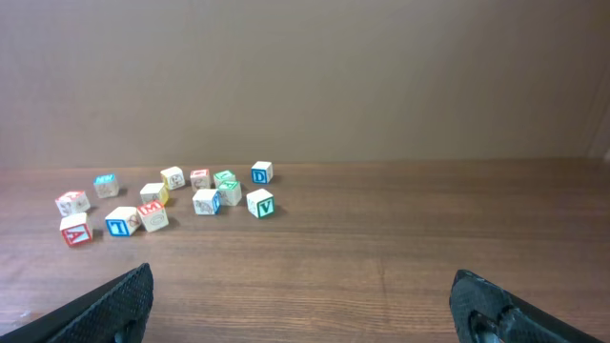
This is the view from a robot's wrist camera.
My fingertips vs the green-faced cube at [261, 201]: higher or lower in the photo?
lower

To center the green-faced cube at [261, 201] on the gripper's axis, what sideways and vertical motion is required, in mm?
61 millimetres to the left; 158 millimetres down

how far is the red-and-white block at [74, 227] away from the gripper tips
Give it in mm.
444 millimetres

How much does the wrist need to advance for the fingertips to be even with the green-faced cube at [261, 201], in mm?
321 millimetres

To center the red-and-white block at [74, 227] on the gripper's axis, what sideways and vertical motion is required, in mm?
309 millimetres to the left; 170 millimetres down

